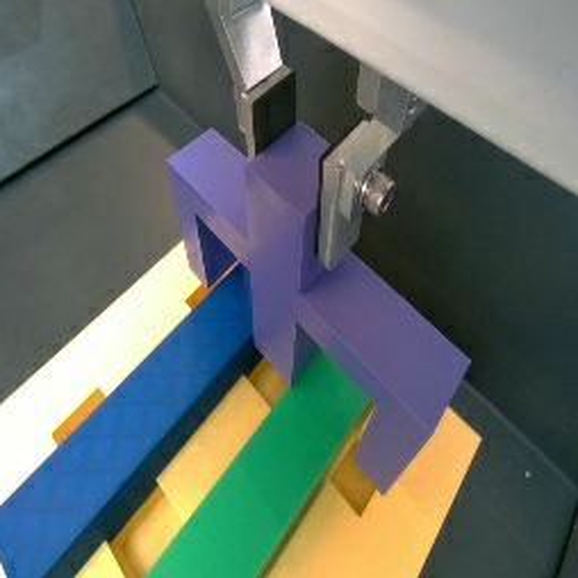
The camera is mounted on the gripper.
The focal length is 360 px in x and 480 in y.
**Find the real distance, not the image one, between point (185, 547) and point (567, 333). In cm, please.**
25.5 cm

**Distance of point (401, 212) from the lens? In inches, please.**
11.4 in

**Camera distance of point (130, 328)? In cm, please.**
24.5 cm

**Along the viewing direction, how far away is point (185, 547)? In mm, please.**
167 mm

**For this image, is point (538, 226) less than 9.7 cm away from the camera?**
no

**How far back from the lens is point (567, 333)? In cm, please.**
23.7 cm

